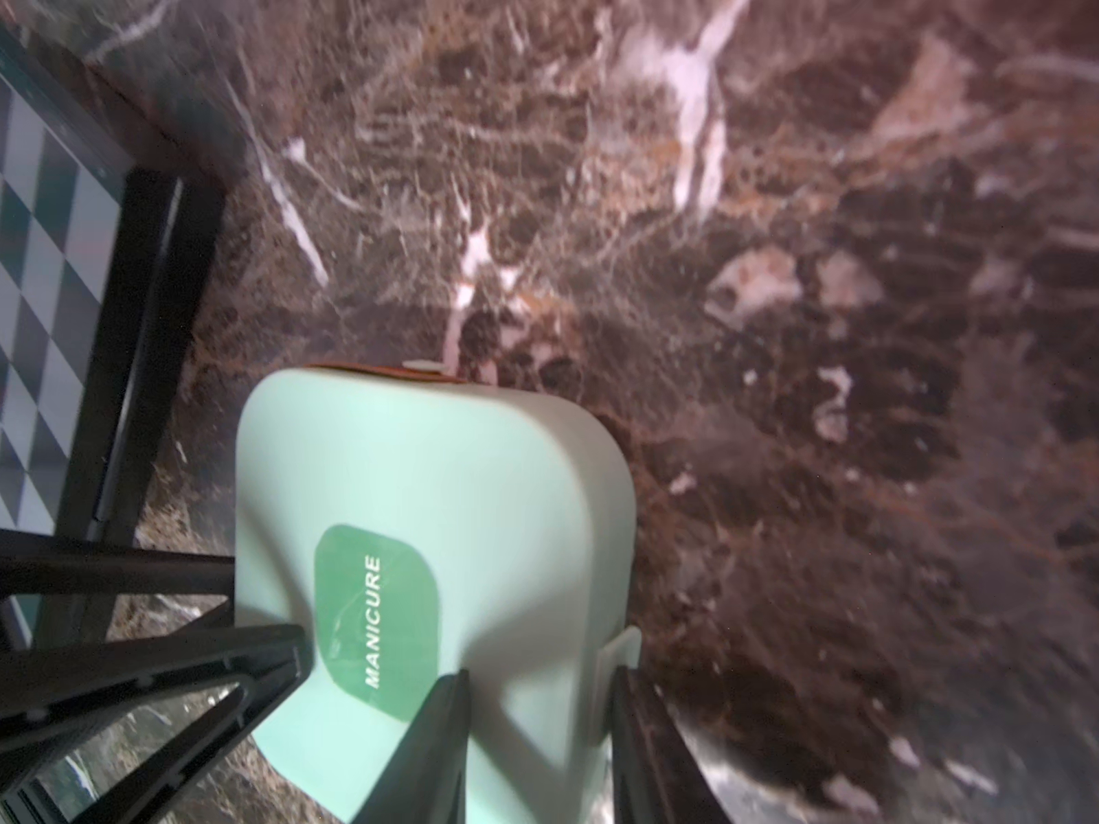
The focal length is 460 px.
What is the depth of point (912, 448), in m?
0.081
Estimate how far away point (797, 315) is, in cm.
8.8
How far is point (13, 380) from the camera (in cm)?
19.9
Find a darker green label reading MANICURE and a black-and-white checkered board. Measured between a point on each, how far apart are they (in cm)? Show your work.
Darker green label reading MANICURE: at (376, 613), depth: about 10.4 cm
Black-and-white checkered board: at (20, 285), depth: about 18.9 cm
Offset in the image plane: about 19.8 cm
Depth offset = 18.9 - 10.4 = 8.5 cm
Total distance = sqrt(offset in the image plane^2 + depth offset^2) = sqrt(19.8^2 + 8.5^2) = 21.5 cm
